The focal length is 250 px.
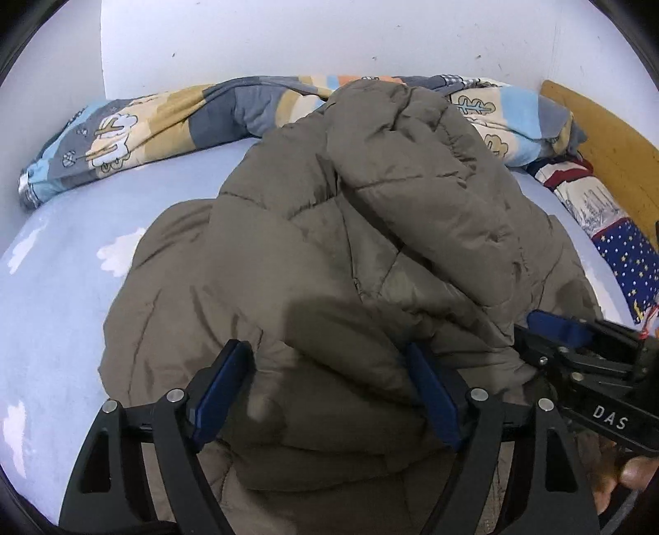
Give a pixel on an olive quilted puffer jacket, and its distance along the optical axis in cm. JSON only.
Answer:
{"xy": [370, 231], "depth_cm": 11.9}

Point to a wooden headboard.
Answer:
(609, 140)

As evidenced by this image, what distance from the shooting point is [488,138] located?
428 millimetres

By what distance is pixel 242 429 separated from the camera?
85 millimetres

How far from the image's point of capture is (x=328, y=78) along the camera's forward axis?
470 millimetres

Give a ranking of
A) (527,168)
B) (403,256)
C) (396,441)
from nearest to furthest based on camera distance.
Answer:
1. (396,441)
2. (403,256)
3. (527,168)

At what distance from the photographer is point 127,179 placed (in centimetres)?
35.7

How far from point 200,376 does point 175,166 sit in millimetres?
456

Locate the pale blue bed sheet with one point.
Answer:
(61, 256)

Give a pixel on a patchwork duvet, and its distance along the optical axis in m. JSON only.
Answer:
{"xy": [164, 123], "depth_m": 0.355}

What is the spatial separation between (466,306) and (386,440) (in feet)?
0.224

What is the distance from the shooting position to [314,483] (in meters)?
0.085

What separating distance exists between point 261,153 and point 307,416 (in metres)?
0.147

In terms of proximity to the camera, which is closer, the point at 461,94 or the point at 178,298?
the point at 178,298

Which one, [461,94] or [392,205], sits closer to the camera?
[392,205]

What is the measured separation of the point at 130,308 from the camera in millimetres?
120

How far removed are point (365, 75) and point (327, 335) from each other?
96.4 cm

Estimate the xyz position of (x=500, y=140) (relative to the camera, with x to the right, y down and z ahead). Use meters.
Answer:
(0.402, -0.316, 0.426)

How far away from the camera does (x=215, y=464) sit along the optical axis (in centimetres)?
9.3

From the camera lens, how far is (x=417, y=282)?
0.355 feet

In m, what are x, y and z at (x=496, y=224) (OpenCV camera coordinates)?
(0.078, -0.024, 0.098)
